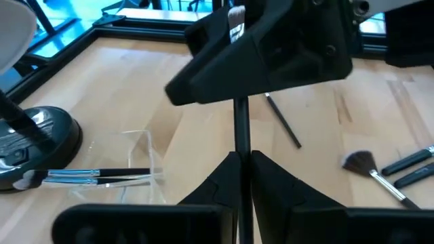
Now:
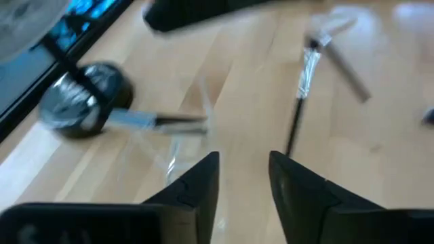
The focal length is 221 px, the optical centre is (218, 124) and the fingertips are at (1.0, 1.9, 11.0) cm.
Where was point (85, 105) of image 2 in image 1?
[25, 153]
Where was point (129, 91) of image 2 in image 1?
[77, 137]
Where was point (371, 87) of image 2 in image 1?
[303, 136]
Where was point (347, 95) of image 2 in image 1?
[286, 141]
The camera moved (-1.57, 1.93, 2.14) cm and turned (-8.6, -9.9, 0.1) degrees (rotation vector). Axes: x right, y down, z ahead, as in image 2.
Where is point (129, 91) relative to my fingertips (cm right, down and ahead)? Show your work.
In image 1: (77, 137)
Lens distortion: small, but the shift is too small to rely on once the turn is undone
Depth ≈ 32.7 cm
Right of the camera = (x - centre x) × depth / focal length = (129 - 218) × 32.7 / 221 = -13.2 cm
Down from the camera = (y - centre y) × depth / focal length = (91 - 124) × 32.7 / 221 = -4.9 cm
Offset = (right, down, depth) - fingertips = (-13.2, -4.9, 32.7) - (1.0, 1.9, 11.0) = (-14.2, -6.8, 21.7) cm
Would closing now pinch that exact spot? no
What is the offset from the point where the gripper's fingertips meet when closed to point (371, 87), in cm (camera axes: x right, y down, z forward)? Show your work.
In image 1: (303, 136)
Lens distortion: small, but the shift is too small to rely on once the turn is undone
Depth ≈ 28.3 cm
Right of the camera ≈ 19.8 cm
Down from the camera ≈ -4.8 cm
Offset = (right, down, depth) - fingertips = (19.8, -4.8, 28.3) - (1.0, 1.9, 11.0) = (18.8, -6.7, 17.3) cm
Would closing now pinch that exact spot? no
